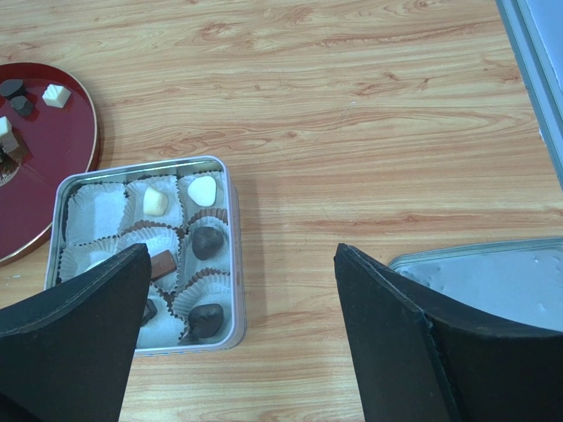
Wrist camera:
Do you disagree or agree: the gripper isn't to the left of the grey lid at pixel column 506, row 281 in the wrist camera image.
disagree
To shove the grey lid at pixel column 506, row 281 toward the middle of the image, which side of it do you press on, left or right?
right
